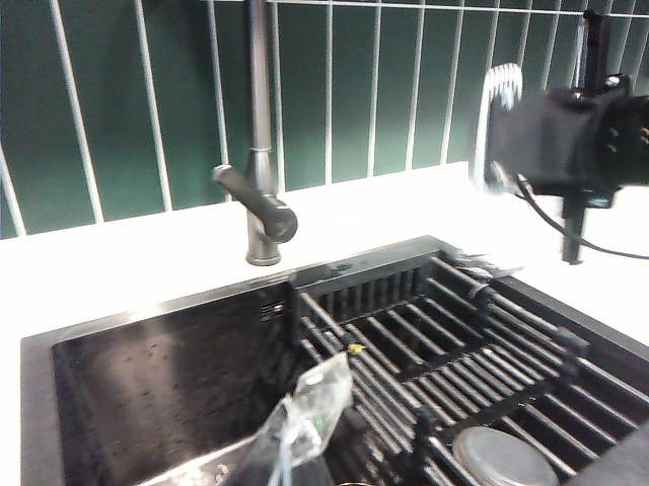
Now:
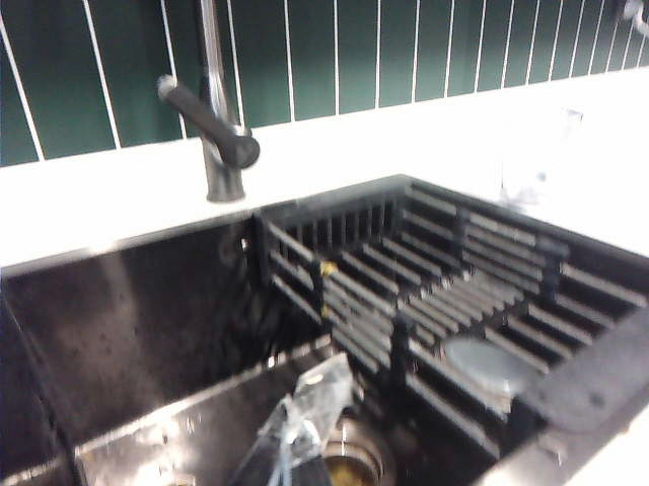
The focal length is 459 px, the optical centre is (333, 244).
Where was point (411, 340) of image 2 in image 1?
[432, 436]
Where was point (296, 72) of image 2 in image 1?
[334, 140]
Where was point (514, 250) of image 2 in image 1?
[535, 332]
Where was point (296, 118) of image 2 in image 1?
[332, 181]
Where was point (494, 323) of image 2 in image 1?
[512, 406]
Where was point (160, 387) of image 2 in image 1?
[192, 439]
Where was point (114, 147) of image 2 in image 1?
[165, 210]
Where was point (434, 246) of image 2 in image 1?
[458, 316]
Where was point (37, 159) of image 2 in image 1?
[97, 221]
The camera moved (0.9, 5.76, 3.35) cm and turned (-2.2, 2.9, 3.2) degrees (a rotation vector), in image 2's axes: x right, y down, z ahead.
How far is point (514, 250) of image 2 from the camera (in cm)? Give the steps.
Same point in image 1: (535, 332)
Lens distortion: small
Corrected for the turn = (535, 332) rotated by (2.2, -2.9, -3.2) degrees = (511, 302)
Shift in y = 302 - 250 = 52 px
Pixels from centre = 302 - 244 = 58 px
Depth = (focal length * move down - pixels from centre * move ahead) / shift = (459 * 5.76 - 58 * 3.35) / 52 = (2643.84 - 194.3) / 52 = 2449.54 / 52 = 47.1 cm
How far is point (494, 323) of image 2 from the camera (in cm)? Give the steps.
Same point in image 1: (512, 406)
Lens distortion: small
Corrected for the turn = (512, 406) rotated by (2.2, -2.9, -3.2) degrees = (492, 374)
Shift in y = 374 - 323 = 51 px
Pixels from centre = 374 - 244 = 130 px
Depth = (focal length * move down - pixels from centre * move ahead) / shift = (459 * 5.76 - 130 * 3.35) / 51 = (2643.84 - 435.5) / 51 = 2208.34 / 51 = 43.3 cm
